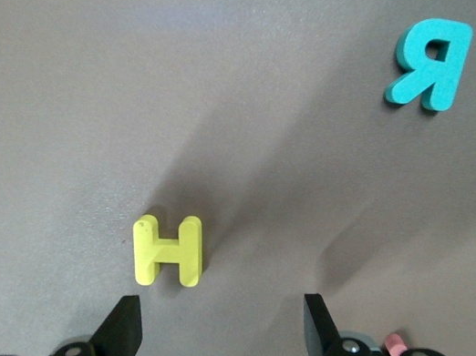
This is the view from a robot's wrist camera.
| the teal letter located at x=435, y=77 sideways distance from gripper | right 3.4 inches |
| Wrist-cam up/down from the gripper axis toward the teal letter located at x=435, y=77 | up |
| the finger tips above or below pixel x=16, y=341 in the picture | above |
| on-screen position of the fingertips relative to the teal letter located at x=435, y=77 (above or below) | below |
